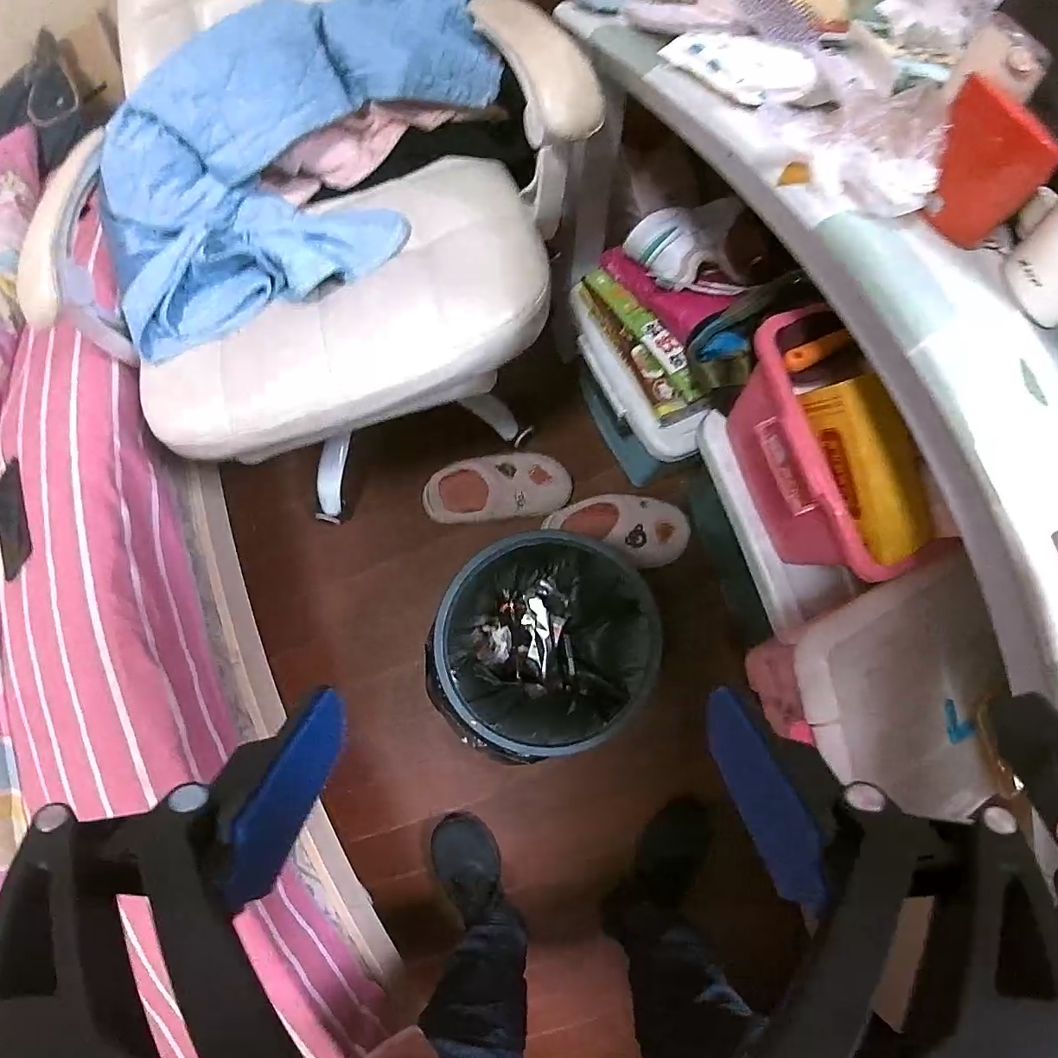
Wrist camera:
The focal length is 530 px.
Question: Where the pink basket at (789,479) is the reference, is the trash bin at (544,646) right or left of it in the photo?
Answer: left

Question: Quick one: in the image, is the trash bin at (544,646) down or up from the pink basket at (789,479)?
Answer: down

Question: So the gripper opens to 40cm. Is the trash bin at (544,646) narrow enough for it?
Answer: yes

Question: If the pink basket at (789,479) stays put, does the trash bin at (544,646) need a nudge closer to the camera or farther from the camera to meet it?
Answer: closer

